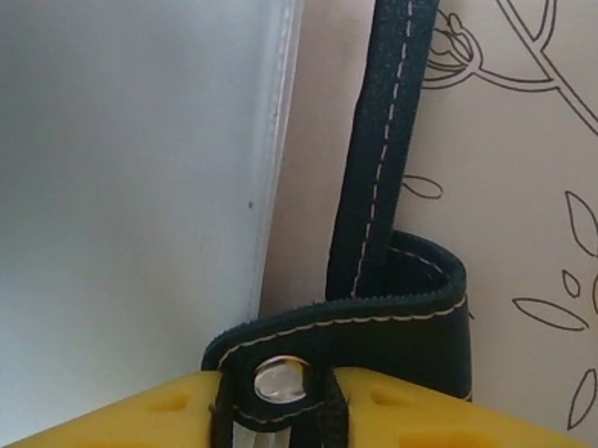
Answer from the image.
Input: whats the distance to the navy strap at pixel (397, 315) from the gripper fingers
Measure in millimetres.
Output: It measures 25 millimetres.
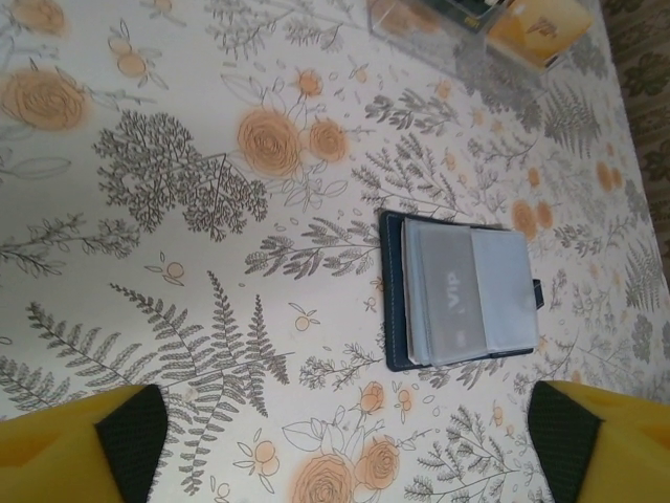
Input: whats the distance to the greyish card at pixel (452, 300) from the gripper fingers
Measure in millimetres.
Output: It measures 206 millimetres.
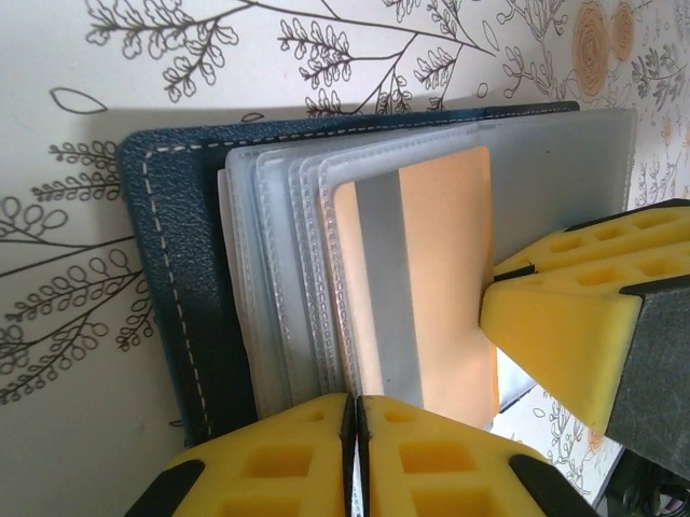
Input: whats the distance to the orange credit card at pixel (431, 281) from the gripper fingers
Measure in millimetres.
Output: It measures 35 millimetres.
